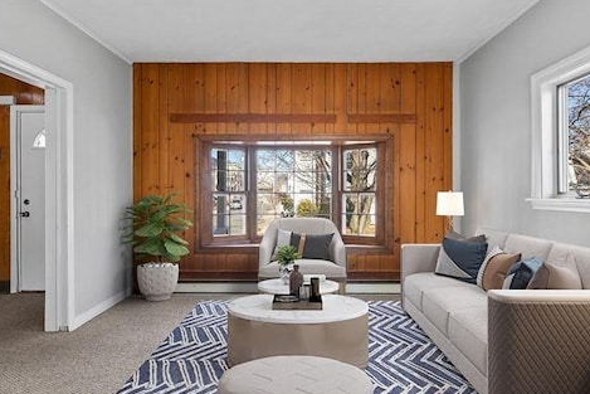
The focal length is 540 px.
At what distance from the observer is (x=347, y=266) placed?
20.9 ft

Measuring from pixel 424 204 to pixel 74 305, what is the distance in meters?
3.89

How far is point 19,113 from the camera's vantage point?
245 inches

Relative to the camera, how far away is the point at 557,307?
2.55 metres

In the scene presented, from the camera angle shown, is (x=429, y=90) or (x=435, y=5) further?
(x=429, y=90)

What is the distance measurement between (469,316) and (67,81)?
368 centimetres

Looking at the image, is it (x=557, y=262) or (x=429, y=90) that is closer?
(x=557, y=262)

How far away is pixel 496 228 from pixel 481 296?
1571mm

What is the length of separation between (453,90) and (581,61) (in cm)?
274

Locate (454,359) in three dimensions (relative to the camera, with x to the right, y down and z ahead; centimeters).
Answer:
(100, 102, 340)

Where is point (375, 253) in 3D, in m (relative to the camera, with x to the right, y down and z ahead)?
(0.95, 0.66, 6.35)

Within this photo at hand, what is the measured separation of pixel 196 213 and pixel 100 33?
2.23m

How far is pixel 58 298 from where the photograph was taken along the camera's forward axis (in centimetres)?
456

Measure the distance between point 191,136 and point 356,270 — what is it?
2.48 meters

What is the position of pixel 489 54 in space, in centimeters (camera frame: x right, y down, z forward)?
(192, -140, 532)

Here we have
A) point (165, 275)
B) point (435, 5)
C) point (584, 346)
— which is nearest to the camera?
point (584, 346)

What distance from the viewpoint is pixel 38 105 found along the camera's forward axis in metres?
6.31

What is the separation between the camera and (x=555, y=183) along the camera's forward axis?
4.25m

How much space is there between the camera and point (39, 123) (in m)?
6.19

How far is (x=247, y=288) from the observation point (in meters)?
6.30

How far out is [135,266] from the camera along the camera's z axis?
247 inches

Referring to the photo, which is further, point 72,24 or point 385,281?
point 385,281

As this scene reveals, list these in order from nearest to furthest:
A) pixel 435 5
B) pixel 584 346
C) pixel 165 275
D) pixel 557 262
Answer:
pixel 584 346
pixel 557 262
pixel 435 5
pixel 165 275
